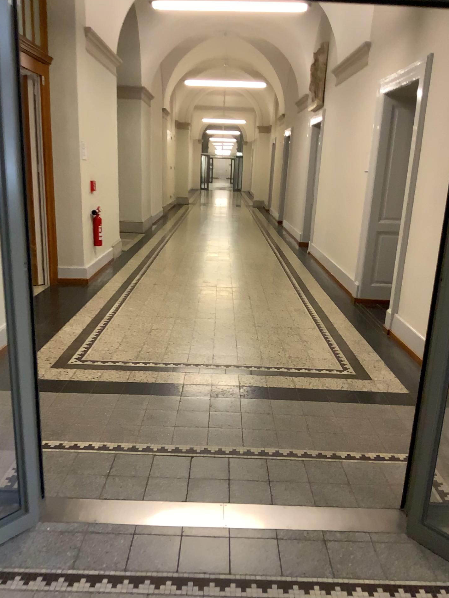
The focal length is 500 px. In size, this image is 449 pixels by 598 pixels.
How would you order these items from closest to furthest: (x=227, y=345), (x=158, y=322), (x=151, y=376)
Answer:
1. (x=151, y=376)
2. (x=227, y=345)
3. (x=158, y=322)

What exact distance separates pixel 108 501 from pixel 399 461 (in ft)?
5.06

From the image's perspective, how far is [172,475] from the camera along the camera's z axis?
8.31 ft

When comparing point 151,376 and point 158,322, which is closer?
point 151,376

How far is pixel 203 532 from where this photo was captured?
213 centimetres

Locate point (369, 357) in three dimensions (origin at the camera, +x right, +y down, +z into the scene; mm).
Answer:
(1210, 492, 4215)

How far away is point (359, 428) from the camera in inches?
121

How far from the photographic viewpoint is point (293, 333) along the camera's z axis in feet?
15.6

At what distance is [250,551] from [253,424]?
1073 millimetres

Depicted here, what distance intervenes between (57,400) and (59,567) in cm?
153

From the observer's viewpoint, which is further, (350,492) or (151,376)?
(151,376)

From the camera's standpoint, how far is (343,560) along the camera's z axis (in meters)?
2.03

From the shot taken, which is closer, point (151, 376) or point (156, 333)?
point (151, 376)

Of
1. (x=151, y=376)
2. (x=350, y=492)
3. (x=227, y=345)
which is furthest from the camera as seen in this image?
(x=227, y=345)

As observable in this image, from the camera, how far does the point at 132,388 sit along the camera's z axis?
3.52 meters

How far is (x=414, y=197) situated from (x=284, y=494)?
3.17 metres

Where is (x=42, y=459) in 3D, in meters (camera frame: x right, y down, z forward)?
(-0.93, 0.83, 2.60)

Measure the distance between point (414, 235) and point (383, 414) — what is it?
6.56 ft

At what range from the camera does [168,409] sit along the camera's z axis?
3235 mm

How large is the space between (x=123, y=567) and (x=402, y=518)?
121 centimetres

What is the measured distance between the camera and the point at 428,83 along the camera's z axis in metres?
4.25

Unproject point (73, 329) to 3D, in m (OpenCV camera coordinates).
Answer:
(-1.40, 0.28, 4.68)

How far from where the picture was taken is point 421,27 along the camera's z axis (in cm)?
449
